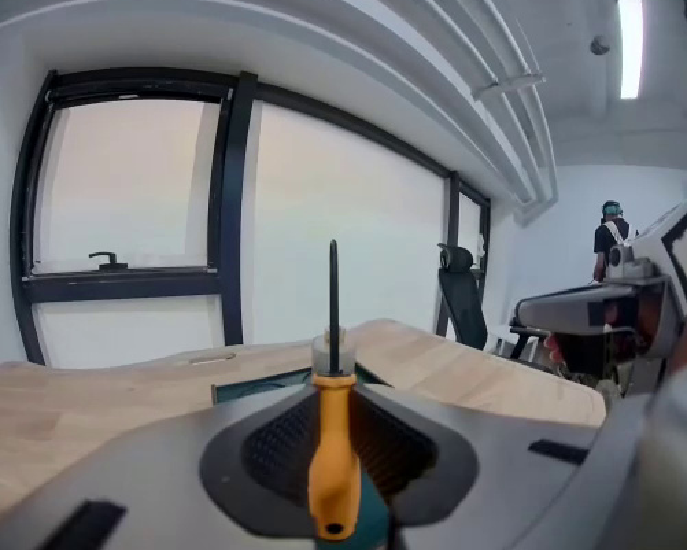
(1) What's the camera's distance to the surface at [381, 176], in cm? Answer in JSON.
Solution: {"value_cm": 120.0}
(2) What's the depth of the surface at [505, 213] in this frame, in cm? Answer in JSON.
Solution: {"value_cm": 202.1}
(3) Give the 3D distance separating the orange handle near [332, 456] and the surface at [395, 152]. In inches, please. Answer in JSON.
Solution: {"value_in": 59.6}
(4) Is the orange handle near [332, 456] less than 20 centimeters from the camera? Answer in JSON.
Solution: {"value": true}
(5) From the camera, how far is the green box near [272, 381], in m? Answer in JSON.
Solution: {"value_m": 0.277}
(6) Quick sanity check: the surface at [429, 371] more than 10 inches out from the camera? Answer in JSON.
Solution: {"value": true}
